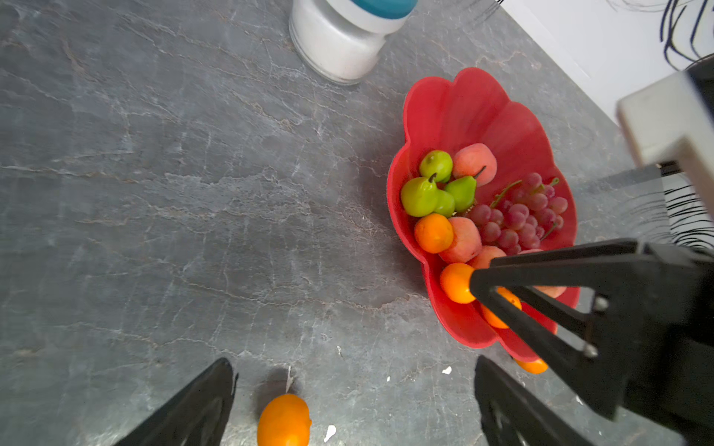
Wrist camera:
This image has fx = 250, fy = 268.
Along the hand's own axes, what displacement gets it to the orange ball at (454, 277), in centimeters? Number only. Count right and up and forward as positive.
8.7, -4.3, 10.8
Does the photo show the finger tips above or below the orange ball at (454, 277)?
below
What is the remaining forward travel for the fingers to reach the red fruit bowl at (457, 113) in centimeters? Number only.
21.9
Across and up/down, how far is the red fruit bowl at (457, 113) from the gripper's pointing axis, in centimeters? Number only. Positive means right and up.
11.0, 6.9
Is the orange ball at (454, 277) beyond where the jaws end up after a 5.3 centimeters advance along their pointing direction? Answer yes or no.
yes
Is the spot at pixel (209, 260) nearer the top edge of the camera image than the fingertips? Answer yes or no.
yes
